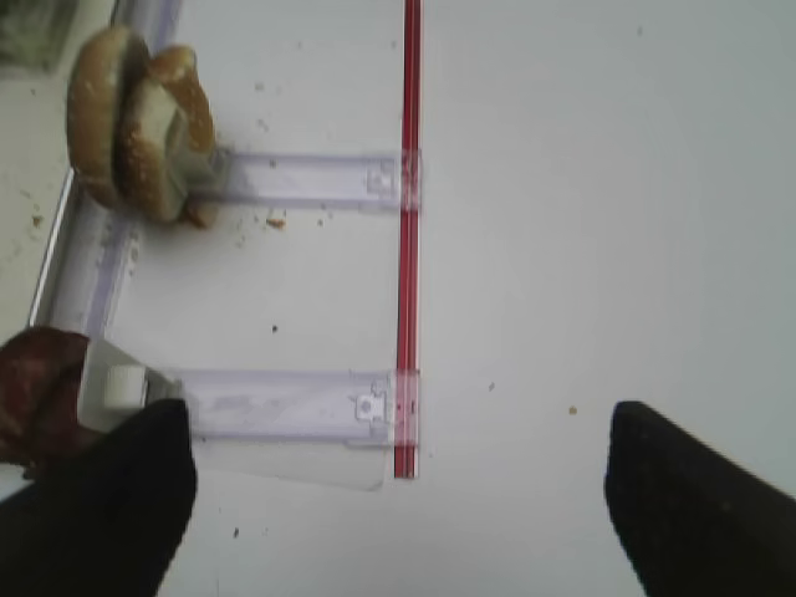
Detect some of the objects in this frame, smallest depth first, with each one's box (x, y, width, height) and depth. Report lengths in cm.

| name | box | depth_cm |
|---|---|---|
| dark red round object | [0, 327, 100, 149] | 24.7 |
| clear plastic strip | [164, 371, 250, 76] | 30.8 |
| clear plastic strip | [86, 213, 48, 125] | 34.3 |
| clear plastic strip | [189, 150, 215, 61] | 36.1 |

